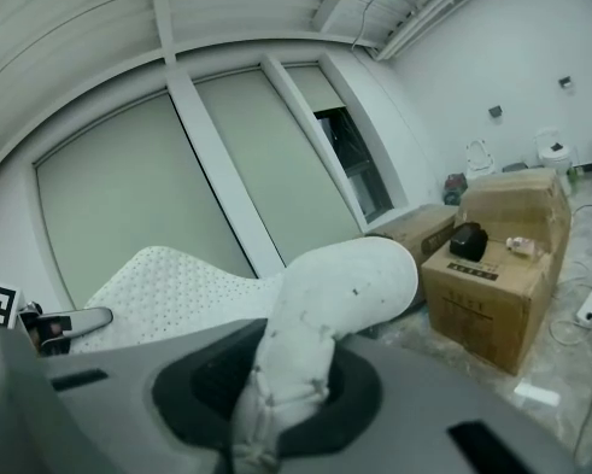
What distance is the surface at (x=134, y=120) from the camera at (meters)? Return JSON.
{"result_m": 1.05}
What's the depth of the surface at (x=242, y=127) in this frame (meters)? Return JSON.
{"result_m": 1.43}
Give the depth of the surface at (x=179, y=204) relative to the camera. Measure in meters. Return JSON.
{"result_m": 1.23}
What's the length of the vector from the surface at (x=234, y=106) to the surface at (x=294, y=106) (meters)? Return JSON.
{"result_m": 0.57}
